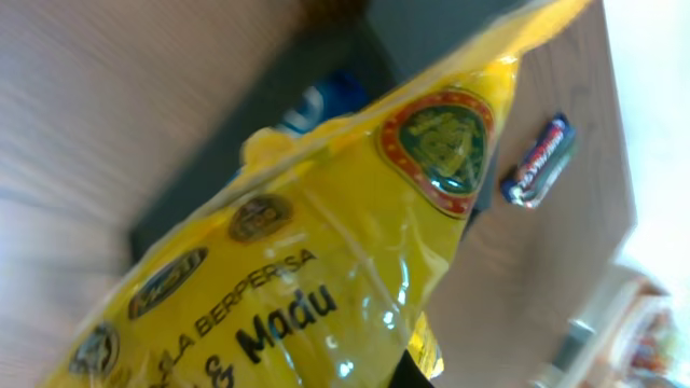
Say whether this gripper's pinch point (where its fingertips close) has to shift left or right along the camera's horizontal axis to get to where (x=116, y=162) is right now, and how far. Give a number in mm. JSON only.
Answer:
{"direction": "left", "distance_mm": 140}

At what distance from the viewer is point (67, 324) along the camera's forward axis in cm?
22.8

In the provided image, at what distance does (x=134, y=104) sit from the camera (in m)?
0.207

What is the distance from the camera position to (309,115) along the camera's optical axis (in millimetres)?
231

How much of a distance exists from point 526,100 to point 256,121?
0.335 metres

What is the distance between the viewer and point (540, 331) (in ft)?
2.337

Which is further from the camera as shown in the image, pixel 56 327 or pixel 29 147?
pixel 56 327

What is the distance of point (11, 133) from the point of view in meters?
0.182

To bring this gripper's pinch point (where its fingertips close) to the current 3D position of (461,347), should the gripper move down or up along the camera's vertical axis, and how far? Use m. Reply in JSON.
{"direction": "down", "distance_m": 0.204}

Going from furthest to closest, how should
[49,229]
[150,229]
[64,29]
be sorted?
[150,229], [49,229], [64,29]

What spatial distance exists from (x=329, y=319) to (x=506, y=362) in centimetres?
74.0

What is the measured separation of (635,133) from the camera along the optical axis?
0.618 meters

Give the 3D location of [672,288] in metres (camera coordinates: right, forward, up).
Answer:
(0.982, 1.050, -0.283)

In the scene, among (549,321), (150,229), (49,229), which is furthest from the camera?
(549,321)

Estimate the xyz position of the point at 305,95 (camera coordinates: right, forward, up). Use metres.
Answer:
(-0.028, 0.229, 0.065)

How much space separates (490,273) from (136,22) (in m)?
0.503

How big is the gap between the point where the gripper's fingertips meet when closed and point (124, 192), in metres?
0.191

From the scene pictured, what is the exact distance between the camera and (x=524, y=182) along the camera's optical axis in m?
0.438

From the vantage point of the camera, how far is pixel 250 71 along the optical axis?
23.7 cm

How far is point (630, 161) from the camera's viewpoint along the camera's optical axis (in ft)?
2.215

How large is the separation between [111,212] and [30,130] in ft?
0.198

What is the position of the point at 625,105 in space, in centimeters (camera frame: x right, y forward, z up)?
(45.9, 57.2, 14.8)

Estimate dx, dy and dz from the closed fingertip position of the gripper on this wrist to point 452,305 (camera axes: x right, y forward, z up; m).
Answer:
(0.146, 0.388, -0.120)

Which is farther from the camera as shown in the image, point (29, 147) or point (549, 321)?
point (549, 321)

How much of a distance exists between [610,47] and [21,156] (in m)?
0.654

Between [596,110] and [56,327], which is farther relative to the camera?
[596,110]

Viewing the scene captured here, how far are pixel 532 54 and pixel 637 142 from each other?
0.405 meters
